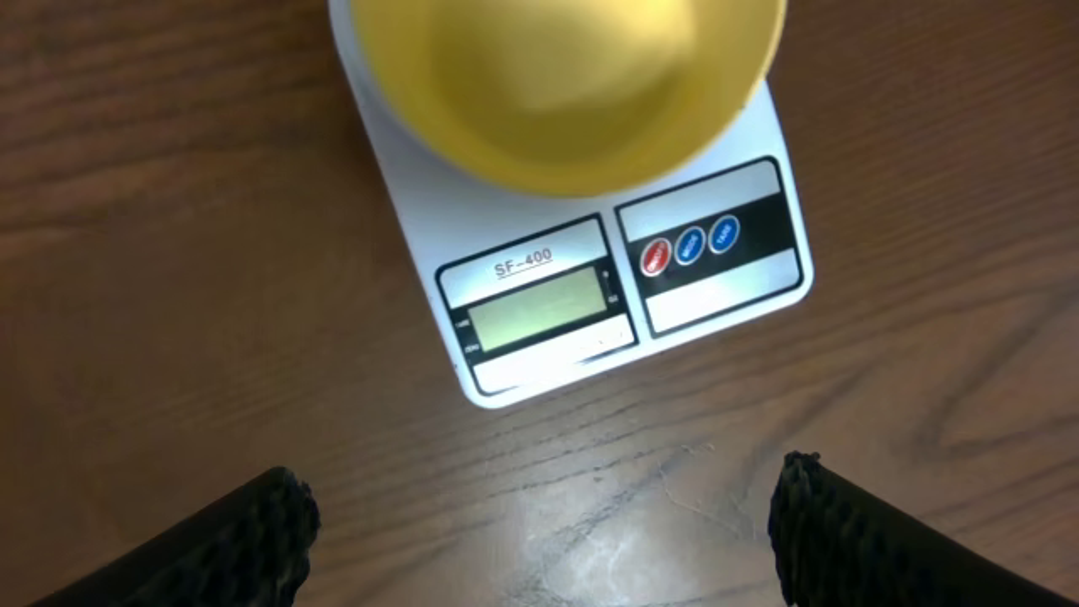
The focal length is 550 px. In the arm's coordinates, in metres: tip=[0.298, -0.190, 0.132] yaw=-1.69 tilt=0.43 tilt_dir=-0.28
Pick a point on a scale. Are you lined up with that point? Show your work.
Scale: at (575, 285)
Going straight down, the gripper lands at: (517, 379)
Gap right in the image ≈ 0.023 m
Gap up in the image ≈ 0.038 m
Image right, in the arm's axes = (cos(yaw), sin(yaw)) = (cos(-1.69), sin(-1.69)) = (-0.119, -0.993)
Image up, in the arm's axes = (-sin(yaw), cos(yaw)) = (0.993, -0.119)
Move = gap right × image right + gap up × image up = 0.023 × (-0.119, -0.993) + 0.038 × (0.993, -0.119) = (0.035, -0.027) m
Goal = tip + move = (0.298, -0.190) + (0.035, -0.027) = (0.333, -0.217) m
Distance to move = √(0.035² + (-0.027)²) = 0.044 m
Lined up (within 0.02 m)? 0.044 ≥ 0.02, so no
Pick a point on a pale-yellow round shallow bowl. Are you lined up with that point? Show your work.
Pale-yellow round shallow bowl: at (567, 95)
Going straight down, the gripper lands at: (517, 379)
Gap right in the image ≈ 0.016 m
Gap up in the image ≈ 0.105 m
Image right, in the arm's axes = (cos(yaw), sin(yaw)) = (cos(-1.69), sin(-1.69)) = (-0.119, -0.993)
Image up, in the arm's axes = (-sin(yaw), cos(yaw)) = (0.993, -0.119)
Move = gap right × image right + gap up × image up = 0.016 × (-0.119, -0.993) + 0.105 × (0.993, -0.119) = (0.102, -0.028) m
Goal = tip + move = (0.298, -0.190) + (0.102, -0.028) = (0.400, -0.218) m
Distance to move = √(0.102² + (-0.028)²) = 0.106 m
Lined up (within 0.02 m)? 0.106 ≥ 0.02, so no
